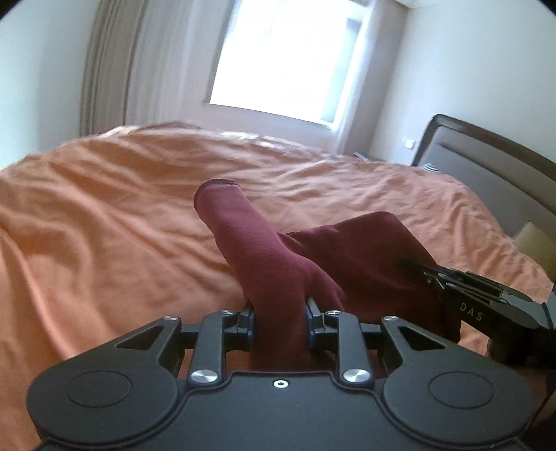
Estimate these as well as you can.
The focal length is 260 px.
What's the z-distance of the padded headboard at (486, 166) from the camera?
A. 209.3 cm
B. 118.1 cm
B
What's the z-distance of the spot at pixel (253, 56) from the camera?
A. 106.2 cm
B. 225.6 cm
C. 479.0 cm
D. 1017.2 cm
B
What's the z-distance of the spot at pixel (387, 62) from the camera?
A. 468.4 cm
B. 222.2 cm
B
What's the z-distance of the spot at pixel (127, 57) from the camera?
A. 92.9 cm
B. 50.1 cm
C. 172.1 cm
C
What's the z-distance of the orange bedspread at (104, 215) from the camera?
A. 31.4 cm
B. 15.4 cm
A
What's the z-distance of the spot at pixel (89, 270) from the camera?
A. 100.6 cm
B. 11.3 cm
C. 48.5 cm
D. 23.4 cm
D
